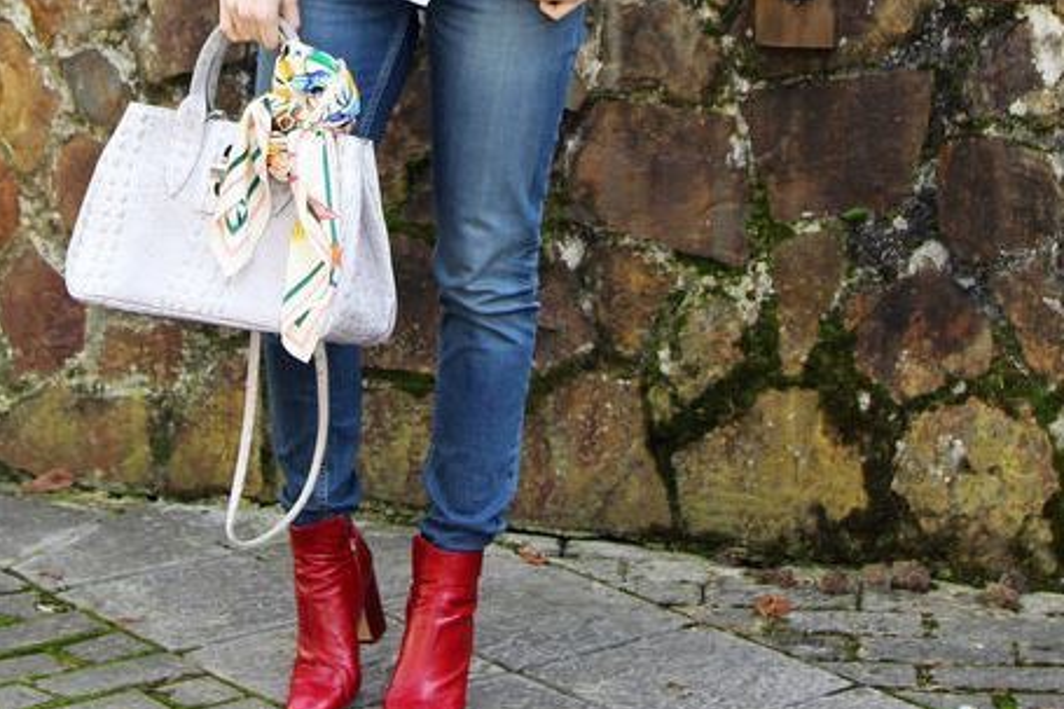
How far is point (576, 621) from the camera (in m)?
4.10
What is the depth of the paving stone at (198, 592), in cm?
416.4
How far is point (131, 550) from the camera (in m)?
4.39
